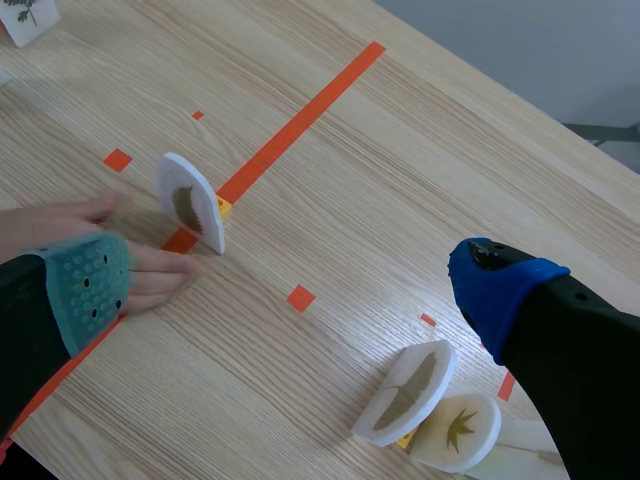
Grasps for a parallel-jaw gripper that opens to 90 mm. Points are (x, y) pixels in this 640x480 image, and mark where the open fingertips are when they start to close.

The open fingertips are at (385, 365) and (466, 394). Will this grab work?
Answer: Yes

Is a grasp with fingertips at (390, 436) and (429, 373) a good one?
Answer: No

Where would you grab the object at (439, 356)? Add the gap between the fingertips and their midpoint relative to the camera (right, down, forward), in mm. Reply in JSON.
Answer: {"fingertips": [[393, 360], [456, 400]], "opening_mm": 52, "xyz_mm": [70, 100, 274]}

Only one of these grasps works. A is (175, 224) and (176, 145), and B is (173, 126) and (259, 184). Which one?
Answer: A

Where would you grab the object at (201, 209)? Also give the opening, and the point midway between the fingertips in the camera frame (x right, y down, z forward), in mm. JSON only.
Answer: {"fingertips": [[144, 158], [234, 221]], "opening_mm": 83, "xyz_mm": [-102, -36, 290]}

